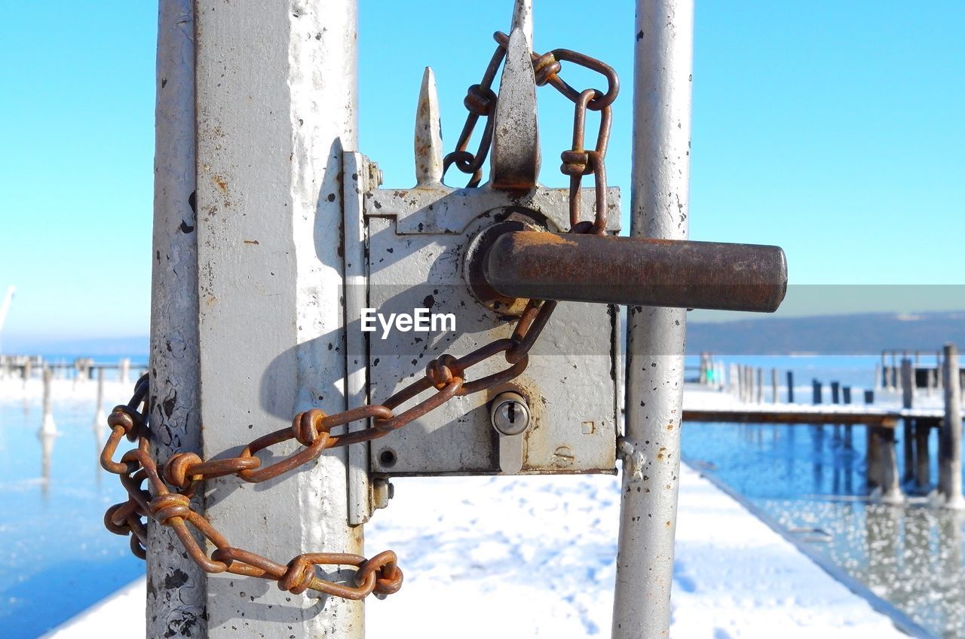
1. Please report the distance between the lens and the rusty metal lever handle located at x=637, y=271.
About 36.3 cm.
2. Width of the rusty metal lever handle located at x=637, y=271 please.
It measures about 2.3 cm.
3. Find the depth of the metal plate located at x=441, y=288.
I'd say 40.9 cm.
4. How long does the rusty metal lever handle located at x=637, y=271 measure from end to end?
11.1 cm or so.
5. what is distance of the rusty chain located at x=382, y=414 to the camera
Around 37.4 cm.
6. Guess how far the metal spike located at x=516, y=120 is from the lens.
38.6 cm, roughly.
